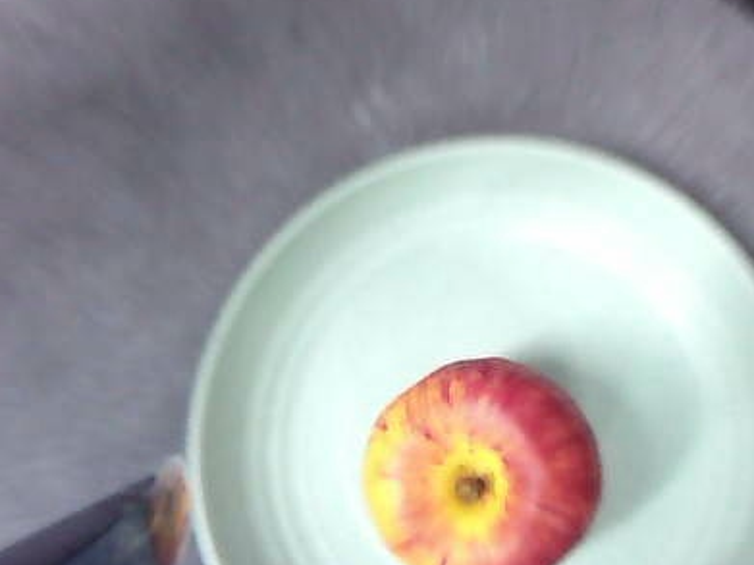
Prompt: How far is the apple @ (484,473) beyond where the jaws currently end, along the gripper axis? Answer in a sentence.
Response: Counting only the direction the gripper points, the apple @ (484,473) is ahead of the jaw tips by 8.8 centimetres.

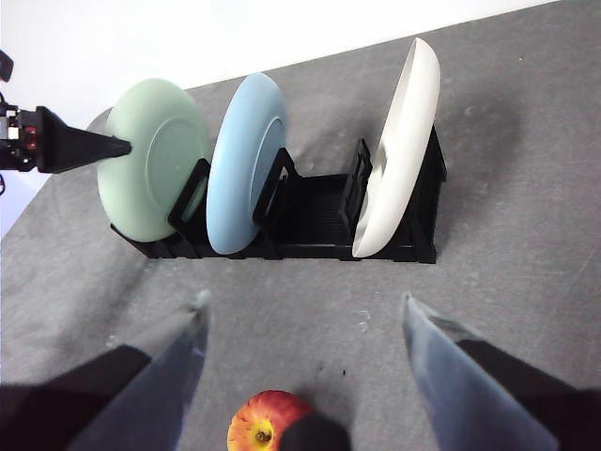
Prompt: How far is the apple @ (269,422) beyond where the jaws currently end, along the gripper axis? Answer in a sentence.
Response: Counting only the direction the gripper points, the apple @ (269,422) is ahead of the jaw tips by 13.3 centimetres.

